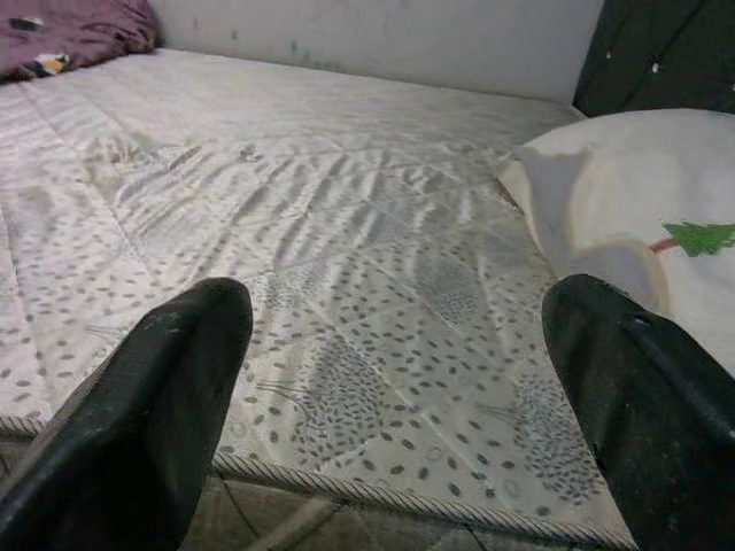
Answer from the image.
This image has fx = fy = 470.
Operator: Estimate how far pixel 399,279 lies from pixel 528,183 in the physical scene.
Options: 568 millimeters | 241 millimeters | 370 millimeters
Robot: 241 millimeters
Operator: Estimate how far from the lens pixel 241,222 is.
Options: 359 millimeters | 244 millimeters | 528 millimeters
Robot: 528 millimeters
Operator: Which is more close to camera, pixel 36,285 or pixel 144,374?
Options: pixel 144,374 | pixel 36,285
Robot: pixel 144,374
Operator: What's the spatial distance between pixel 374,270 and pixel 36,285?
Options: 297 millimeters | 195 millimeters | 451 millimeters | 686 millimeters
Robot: 297 millimeters
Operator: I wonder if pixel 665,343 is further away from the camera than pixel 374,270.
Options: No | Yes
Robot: No
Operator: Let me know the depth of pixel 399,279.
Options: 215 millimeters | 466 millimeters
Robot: 466 millimeters
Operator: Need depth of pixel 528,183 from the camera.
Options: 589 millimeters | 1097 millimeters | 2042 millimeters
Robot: 589 millimeters
